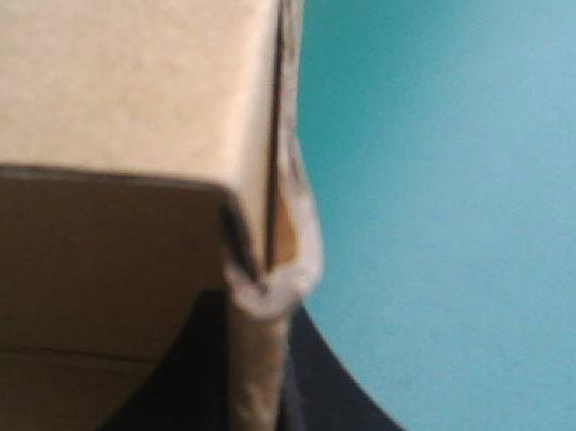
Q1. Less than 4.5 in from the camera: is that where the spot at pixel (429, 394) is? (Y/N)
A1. N

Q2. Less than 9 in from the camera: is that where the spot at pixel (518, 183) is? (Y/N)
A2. N

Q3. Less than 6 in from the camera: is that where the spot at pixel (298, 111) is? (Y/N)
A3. N

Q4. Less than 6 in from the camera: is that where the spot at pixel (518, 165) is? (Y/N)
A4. N

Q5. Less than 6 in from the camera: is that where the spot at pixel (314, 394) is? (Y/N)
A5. Y

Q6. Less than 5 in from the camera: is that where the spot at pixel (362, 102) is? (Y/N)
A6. N

